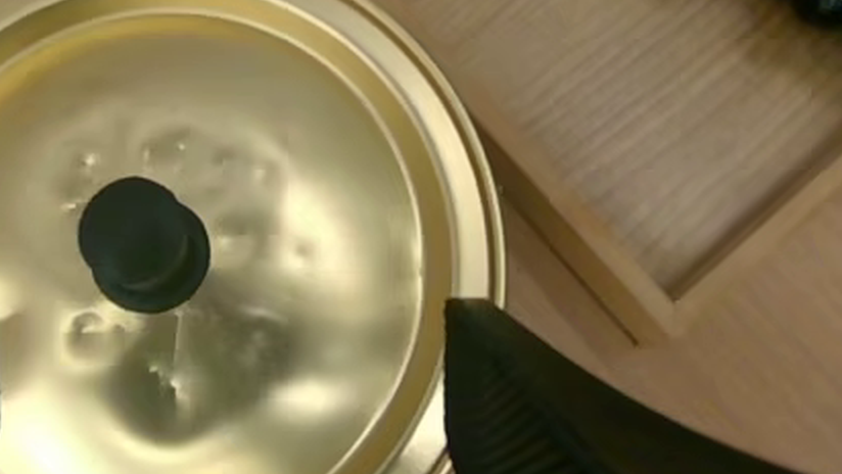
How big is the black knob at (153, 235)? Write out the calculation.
Physical size ≈ 2.5 cm
Edge pixels: (100, 289), (183, 205)
Apparent size = √((183 − 100)² + (289 − 205)²) = 118 px
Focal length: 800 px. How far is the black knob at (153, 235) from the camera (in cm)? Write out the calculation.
Depth = focal length × physical size / apparent size = 800 × 2.5 / 118 = 16.9 cm
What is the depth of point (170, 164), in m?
0.194
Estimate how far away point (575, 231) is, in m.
0.243
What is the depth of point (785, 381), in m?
0.252
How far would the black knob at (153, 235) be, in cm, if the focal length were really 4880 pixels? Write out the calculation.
Depth = focal length × physical size / apparent size = 4880 × 2.5 / 118 = 103.4 cm
